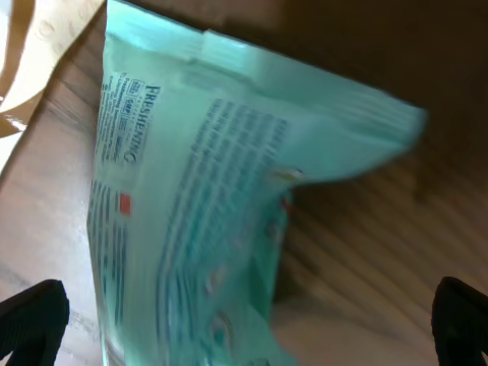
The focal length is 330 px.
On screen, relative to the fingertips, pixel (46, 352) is lower.
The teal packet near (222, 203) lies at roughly 7.8cm from the camera.
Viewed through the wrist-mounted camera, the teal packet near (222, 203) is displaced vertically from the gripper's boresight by 3.4cm up.
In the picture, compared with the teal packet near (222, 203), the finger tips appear lower.
